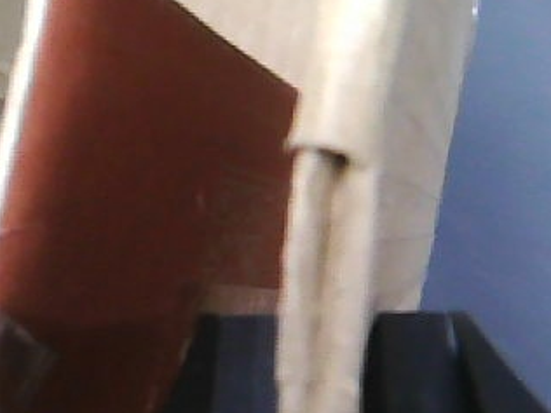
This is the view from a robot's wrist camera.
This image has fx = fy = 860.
camera-nearest of pixel (300, 28) and pixel (401, 110) - Pixel (401, 110).
pixel (316, 67) depth value - 88 mm.
nearest to cam (pixel (119, 7)|pixel (389, 2)) - Pixel (389, 2).
3D distance between pixel (300, 28) and pixel (401, 110) - 157 mm.
pixel (286, 342) depth (from camera) - 88 mm.
pixel (361, 340) observed depth - 88 mm.
